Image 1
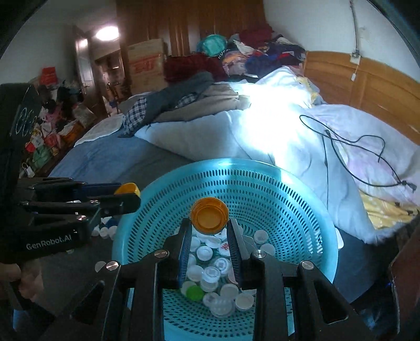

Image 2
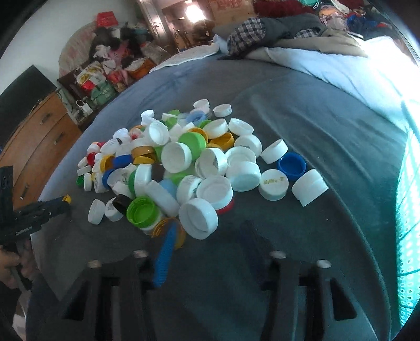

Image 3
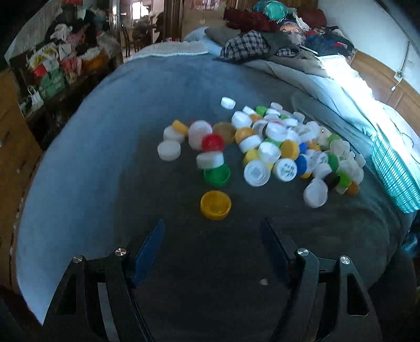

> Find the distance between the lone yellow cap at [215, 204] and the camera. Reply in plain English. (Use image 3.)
That's 0.159 m.
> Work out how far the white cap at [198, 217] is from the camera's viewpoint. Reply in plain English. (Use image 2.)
That's 0.120 m.
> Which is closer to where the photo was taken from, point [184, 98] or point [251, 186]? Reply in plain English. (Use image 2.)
Point [251, 186] is nearer the lens.
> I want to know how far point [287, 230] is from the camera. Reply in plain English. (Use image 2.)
Approximately 0.120 m.
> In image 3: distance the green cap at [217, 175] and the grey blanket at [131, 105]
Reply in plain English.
0.244 m or so.
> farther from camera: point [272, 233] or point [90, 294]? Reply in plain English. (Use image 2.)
That's point [272, 233].
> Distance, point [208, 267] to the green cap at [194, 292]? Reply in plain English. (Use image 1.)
Around 0.051 m.
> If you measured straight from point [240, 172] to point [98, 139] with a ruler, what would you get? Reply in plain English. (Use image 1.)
Straight line: 0.961 m.
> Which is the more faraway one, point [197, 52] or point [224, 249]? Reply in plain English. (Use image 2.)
Looks like point [197, 52].
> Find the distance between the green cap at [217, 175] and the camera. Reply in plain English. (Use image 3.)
Around 0.179 m.
